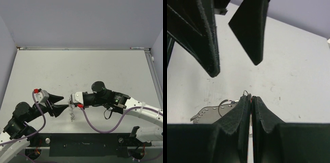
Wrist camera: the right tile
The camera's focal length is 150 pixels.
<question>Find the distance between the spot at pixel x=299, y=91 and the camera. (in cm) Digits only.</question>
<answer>54.5</answer>
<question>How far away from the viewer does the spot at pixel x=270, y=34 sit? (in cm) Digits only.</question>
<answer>61.6</answer>
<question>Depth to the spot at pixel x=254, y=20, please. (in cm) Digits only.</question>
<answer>18.3</answer>
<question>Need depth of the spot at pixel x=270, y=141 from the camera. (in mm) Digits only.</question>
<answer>46</answer>
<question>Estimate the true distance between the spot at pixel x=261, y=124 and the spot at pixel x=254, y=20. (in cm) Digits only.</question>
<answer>14.4</answer>
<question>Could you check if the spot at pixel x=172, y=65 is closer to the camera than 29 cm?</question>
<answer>No.</answer>
